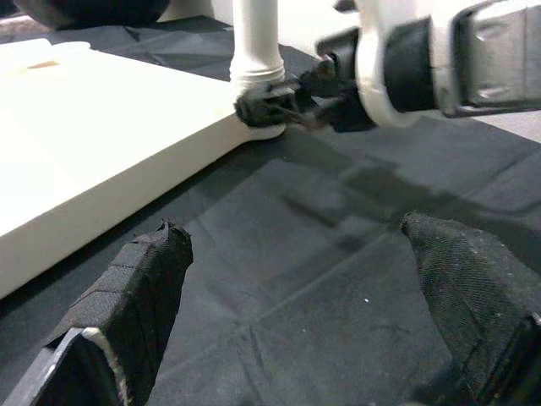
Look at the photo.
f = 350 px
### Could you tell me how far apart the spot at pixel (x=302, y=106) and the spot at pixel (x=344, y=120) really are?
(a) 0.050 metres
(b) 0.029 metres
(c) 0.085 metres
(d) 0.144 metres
(b) 0.029 metres

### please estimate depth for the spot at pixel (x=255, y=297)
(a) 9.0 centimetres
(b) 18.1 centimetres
(b) 18.1 centimetres

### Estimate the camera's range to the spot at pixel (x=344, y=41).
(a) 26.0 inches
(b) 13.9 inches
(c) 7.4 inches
(c) 7.4 inches

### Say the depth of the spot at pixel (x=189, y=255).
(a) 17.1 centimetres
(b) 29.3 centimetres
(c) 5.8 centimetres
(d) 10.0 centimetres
(d) 10.0 centimetres

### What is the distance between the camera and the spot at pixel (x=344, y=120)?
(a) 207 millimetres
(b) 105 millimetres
(a) 207 millimetres

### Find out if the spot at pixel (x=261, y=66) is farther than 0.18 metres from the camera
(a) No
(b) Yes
(b) Yes

